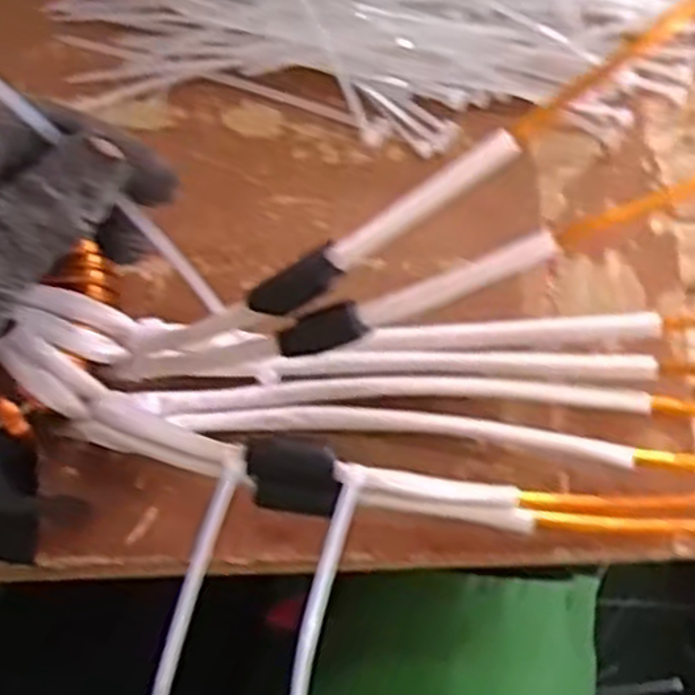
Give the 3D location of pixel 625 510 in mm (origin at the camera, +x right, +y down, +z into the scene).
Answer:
(99, 58, 337)

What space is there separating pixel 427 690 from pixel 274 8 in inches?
12.65

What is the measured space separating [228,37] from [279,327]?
0.140m

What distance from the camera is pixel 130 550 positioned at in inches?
14.41

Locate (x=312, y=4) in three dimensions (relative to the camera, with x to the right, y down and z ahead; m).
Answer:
(-0.013, -0.139, 0.392)

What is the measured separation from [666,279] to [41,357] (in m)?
0.244

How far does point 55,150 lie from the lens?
29.2 cm

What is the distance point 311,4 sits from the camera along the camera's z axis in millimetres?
392

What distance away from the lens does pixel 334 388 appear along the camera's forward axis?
37.4 cm

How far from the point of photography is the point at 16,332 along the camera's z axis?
336 millimetres

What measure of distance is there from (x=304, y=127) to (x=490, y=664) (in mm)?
269

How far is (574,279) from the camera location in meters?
0.394

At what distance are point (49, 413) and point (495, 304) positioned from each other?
17.7 cm

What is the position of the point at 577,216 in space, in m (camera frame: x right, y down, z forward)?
(0.096, -0.055, 0.397)

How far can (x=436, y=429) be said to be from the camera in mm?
376

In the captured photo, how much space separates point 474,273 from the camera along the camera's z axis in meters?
0.316

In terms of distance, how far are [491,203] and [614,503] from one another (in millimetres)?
133

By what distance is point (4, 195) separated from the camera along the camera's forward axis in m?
0.288
